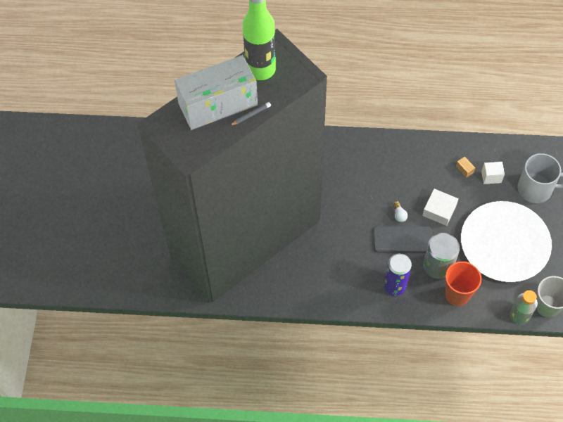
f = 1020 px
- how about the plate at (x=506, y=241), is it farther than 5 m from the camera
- No
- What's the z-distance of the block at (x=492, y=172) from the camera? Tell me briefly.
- Close to 2.56 m.
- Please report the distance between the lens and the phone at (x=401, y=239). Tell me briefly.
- Estimated at 2.51 m.
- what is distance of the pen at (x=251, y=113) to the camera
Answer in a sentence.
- I'd say 1.96 m.
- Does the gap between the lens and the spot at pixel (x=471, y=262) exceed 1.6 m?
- Yes
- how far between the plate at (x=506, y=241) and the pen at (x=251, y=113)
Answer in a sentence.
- They're about 0.86 m apart.
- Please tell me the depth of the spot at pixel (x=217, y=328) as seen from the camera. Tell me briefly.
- Looks like 3.34 m.
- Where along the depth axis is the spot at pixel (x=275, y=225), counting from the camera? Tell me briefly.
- Depth: 2.37 m.
